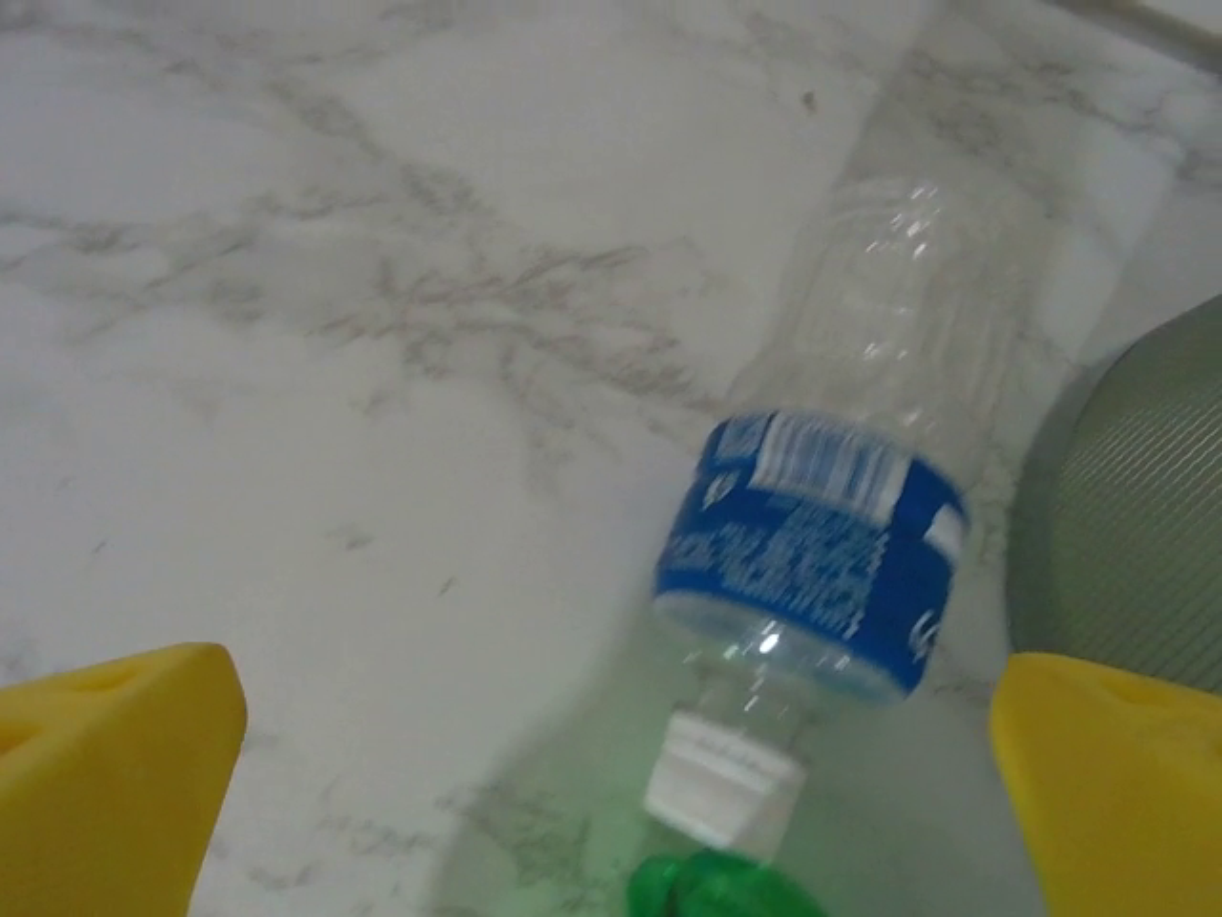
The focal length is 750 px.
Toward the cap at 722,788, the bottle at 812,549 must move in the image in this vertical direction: down.
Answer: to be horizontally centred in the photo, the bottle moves left.
